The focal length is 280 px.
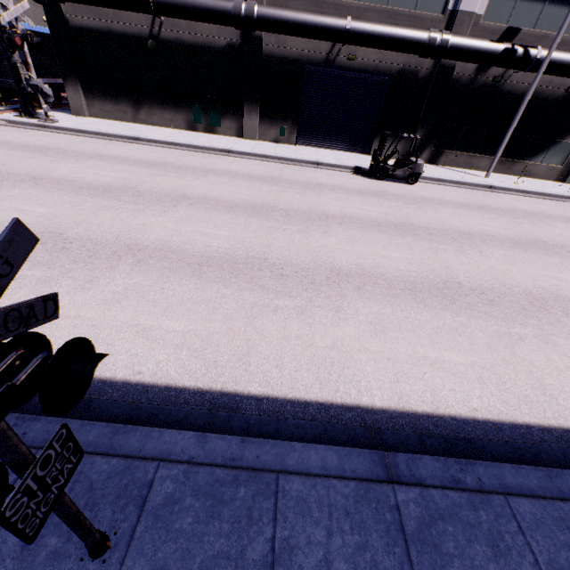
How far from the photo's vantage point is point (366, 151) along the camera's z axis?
1933 cm

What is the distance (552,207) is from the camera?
14.9 m

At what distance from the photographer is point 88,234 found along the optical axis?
710 centimetres

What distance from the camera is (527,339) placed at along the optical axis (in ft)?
19.0

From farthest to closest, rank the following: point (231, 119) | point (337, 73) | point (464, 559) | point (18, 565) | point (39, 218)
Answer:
point (231, 119), point (337, 73), point (39, 218), point (464, 559), point (18, 565)

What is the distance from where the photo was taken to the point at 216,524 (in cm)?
264

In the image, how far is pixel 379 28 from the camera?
1448 centimetres

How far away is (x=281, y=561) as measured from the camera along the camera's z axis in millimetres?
2488

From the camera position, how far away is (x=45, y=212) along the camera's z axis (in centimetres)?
779

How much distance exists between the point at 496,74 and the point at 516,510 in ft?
72.4

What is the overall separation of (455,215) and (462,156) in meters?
10.3

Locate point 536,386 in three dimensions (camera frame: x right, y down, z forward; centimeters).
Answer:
(425, 171, 481)

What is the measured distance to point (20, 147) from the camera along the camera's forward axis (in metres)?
12.4

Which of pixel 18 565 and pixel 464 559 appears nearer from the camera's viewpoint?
pixel 18 565

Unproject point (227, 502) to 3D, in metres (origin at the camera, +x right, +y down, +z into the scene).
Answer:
(-0.56, 2.13, 2.78)

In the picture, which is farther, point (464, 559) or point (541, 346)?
point (541, 346)

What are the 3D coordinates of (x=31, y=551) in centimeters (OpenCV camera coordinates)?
(-210, 221, 236)

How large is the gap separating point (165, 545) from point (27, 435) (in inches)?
75.3

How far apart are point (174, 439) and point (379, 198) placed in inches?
479

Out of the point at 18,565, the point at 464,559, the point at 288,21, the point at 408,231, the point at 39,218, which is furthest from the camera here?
the point at 288,21

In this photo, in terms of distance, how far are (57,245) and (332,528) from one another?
24.9ft

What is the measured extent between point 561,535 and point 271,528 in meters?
2.95
